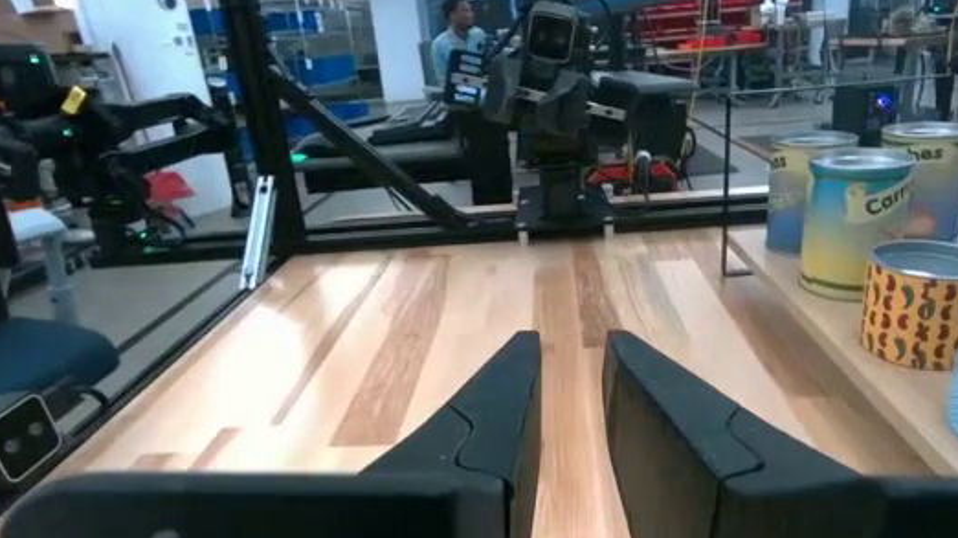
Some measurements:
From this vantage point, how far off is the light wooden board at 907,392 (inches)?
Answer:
12.7 in
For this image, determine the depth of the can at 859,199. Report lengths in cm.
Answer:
40.8 cm
